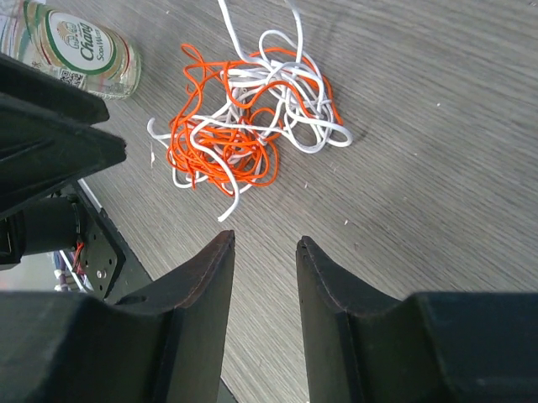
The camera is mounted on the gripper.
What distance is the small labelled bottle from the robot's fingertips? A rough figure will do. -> ~229 millimetres
